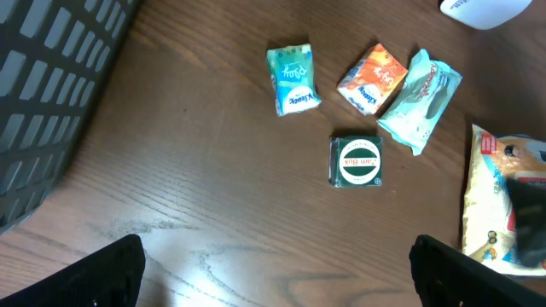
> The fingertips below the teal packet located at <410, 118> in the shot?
Yes.
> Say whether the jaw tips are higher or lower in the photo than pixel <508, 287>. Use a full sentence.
The jaw tips are higher in the photo.
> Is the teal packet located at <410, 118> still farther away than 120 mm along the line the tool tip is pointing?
yes
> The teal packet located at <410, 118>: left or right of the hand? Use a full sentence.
With the gripper as reference, the teal packet located at <410, 118> sits to the right.
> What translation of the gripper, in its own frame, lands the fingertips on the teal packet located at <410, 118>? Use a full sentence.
You'd move 167 mm to the right, 39 mm down and 255 mm forward.
